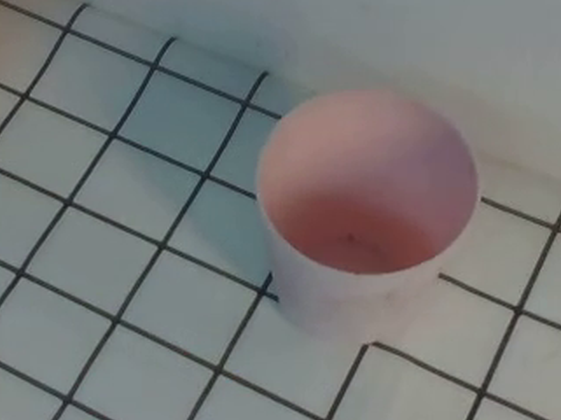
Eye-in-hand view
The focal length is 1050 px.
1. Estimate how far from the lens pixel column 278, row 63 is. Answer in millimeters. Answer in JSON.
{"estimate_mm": 513}
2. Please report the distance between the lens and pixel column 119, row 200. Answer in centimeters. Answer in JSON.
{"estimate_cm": 49.5}
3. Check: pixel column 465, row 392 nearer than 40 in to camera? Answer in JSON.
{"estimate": true}
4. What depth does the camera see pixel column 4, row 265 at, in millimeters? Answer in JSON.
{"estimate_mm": 476}
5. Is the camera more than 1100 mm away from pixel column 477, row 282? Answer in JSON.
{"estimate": false}
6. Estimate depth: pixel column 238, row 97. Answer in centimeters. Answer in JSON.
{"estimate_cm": 52.6}
